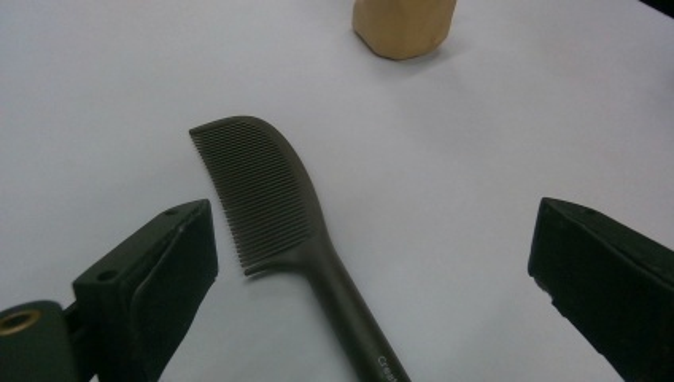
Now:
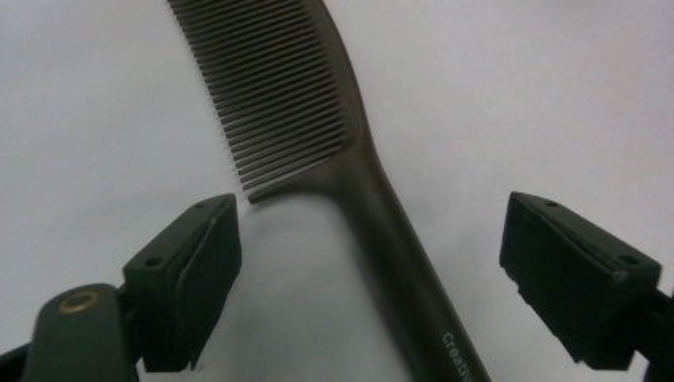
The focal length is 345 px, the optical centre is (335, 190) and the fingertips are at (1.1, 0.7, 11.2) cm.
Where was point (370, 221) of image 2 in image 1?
[325, 283]
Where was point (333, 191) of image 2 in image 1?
[301, 267]
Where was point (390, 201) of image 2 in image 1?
[341, 271]
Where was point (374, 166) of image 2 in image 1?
[329, 250]
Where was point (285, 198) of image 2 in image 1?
[271, 275]
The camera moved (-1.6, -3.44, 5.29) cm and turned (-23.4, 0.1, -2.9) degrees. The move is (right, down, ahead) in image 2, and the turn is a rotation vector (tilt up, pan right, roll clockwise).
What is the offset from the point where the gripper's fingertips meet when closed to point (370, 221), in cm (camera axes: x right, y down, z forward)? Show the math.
In image 1: (325, 283)
Lens distortion: small
With the camera's turn undone = (325, 283) rotated by (23.4, -0.1, 2.9) degrees = (324, 139)
Shift in y = 139 − 221 = -82 px
Pixels from centre = 139 − 190 = -51 px
Depth = (focal length × move down − pixels from centre × move ahead) ÷ shift = (345 × (-3.44) − (-51) × 5.29) ÷ (-82) = (-1186.8 − (-269.79)) ÷ (-82) = -917.01 ÷ (-82) = 11.2 cm
Right of the camera = (x − centre x) × depth ÷ focal length = (370 − 335) × 11.2 ÷ 345 = 1.1 cm
Down from the camera = (y − centre y) × depth ÷ focal length = (221 − 190) × 11.2 ÷ 345 = 1.0 cm
From the fingertips = (right, down, depth) − fingertips = (1.1, 1.0, 11.2) − (1.1, 0.7, 11.2) = (0.0, 0.3, 0.0) cm
Between the fingers? yes
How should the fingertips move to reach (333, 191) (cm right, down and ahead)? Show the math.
In image 1: (301, 267)
Lens distortion: small
With the camera's turn undone = (301, 267) rotated by (23.4, -0.1, 2.9) degrees = (300, 122)
Shift in y = 122 − 191 = -69 px
Pixels from centre = 122 − 190 = -68 px
Depth = (focal length × move down − pixels from centre × move ahead) ÷ shift = (345 × (-3.44) − (-68) × 5.29) ÷ (-69) = (-1186.8 − (-359.72)) ÷ (-69) = -827.08 ÷ (-69) = 12.0 cm
Right of the camera = (x − centre x) × depth ÷ focal length = (333 − 335) × 12.0 ÷ 345 = -0.1 cm
Down from the camera = (y − centre y) × depth ÷ focal length = (191 − 190) × 12.0 ÷ 345 = 0.0 cm
From the fingertips = (right, down, depth) − fingertips = (-0.1, 0.0, 12.0) − (1.1, 0.7, 11.2) = (-1.2, -0.7, 0.8) cm
Between the fingers? maybe
